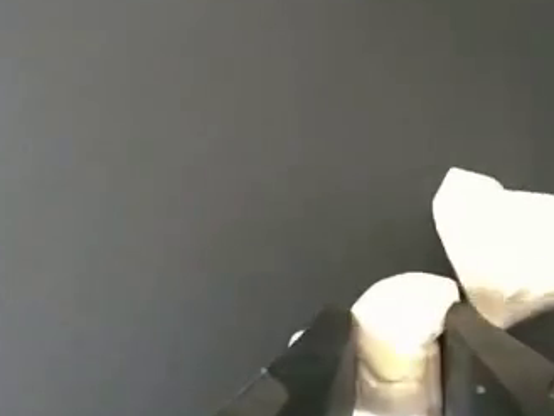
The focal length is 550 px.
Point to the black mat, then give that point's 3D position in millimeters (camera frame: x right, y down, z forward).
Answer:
[56,123], at (-60, -23, 159)

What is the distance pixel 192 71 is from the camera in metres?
0.153

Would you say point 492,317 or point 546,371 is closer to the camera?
point 546,371

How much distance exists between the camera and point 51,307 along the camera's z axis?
0.147 metres

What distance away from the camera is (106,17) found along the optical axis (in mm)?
163

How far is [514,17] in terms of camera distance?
0.450 ft

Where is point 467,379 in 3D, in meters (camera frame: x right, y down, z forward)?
(0.030, 0.027, 0.082)

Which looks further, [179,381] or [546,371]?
[179,381]

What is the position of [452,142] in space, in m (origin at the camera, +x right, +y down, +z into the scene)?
(0.044, -0.017, 0.134)

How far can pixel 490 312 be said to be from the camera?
0.349 ft

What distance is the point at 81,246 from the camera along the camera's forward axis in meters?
0.149

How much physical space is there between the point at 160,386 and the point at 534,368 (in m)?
0.093

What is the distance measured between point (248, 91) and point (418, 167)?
0.050m

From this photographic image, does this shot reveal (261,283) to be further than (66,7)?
No

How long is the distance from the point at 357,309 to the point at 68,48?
0.115 meters

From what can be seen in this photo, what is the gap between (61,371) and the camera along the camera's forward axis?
0.142 m

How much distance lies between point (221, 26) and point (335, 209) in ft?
0.200

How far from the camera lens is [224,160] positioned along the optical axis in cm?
14.6
